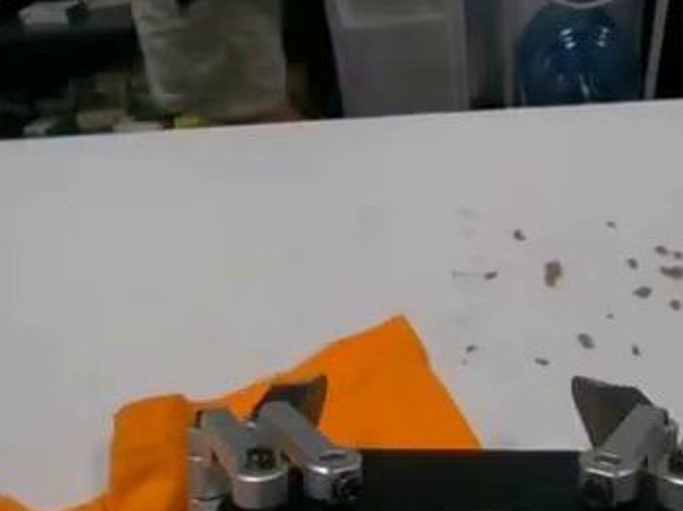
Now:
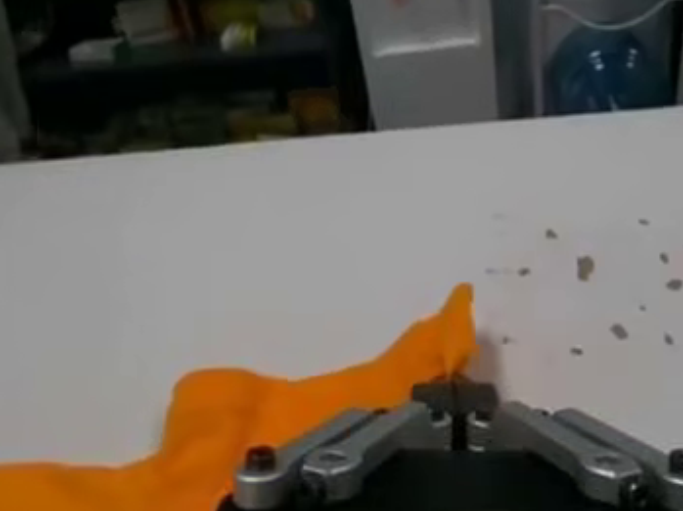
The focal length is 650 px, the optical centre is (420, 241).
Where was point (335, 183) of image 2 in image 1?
[296, 173]
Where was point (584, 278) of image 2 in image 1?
[551, 284]
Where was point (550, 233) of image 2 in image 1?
[518, 235]
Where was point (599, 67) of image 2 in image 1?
[570, 45]
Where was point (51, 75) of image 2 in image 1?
[2, 38]
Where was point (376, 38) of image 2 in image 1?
[345, 9]
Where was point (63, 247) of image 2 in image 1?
[5, 238]
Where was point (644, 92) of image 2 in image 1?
[614, 73]
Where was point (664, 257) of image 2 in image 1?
[632, 263]
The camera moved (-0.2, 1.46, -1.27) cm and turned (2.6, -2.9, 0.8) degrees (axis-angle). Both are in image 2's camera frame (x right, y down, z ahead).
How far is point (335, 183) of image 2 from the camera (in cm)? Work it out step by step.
Match in image 1: (296, 173)
Lens distortion: small
Without the rotation = (296, 173) rotated by (-2.6, 2.9, -0.8) degrees = (329, 205)
Disparity in y = 205 - 183 = 22 px
Pixels from centre = 205 - 241 = -36 px
Depth = (focal length * move down - pixels from centre * move ahead) / disparity = (650 * 1.46 - (-36) * (-1.27)) / 22 = (949 - 45.72) / 22 = 903.28 / 22 = 41.1 cm
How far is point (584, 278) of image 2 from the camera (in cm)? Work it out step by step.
Match in image 1: (551, 284)
Lens distortion: small
Without the rotation = (551, 284) rotated by (-2.6, 2.9, -0.8) degrees = (587, 312)
Disparity in y = 312 - 278 = 34 px
Pixels from centre = 312 - 241 = 71 px
Depth = (focal length * move down - pixels from centre * move ahead) / disparity = (650 * 1.46 - 71 * (-1.27)) / 34 = (949 - (-90.17)) / 34 = 1039.17 / 34 = 30.6 cm
